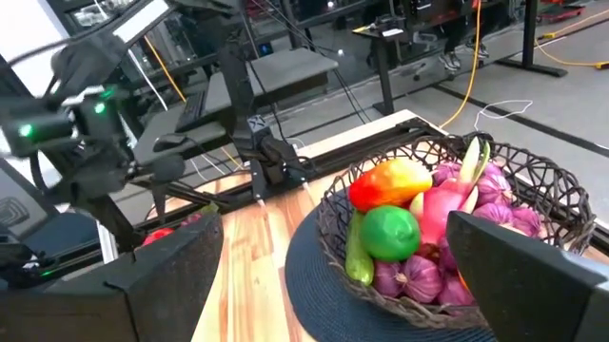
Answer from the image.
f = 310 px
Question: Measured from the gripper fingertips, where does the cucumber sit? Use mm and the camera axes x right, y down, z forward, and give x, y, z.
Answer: [47, 82, 273]

